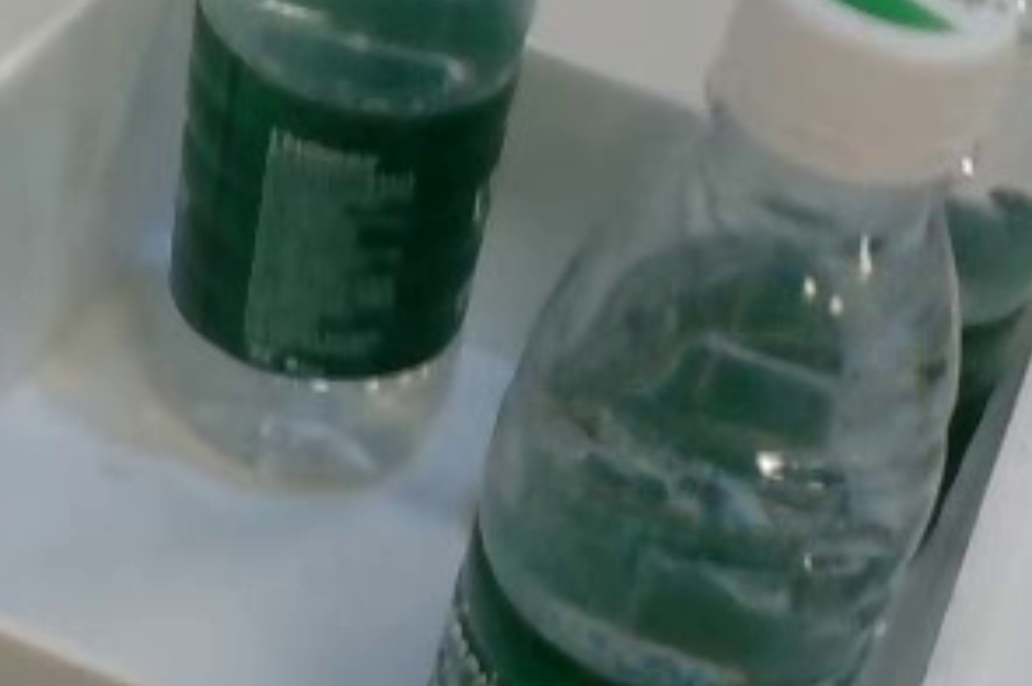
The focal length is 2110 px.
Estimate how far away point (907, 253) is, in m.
0.255
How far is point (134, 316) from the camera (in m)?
0.463
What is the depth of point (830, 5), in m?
0.233
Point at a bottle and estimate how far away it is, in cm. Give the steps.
Pixel: (715, 453)
Opposite edges: (549, 304), (936, 468)
Apparent size = √((936 - 549)² + (468 - 304)²) = 420 px
True size ≈ 5.5 cm
Depth = focal length × true size / apparent size = 2110 × 5.5 / 420 = 27.6 cm
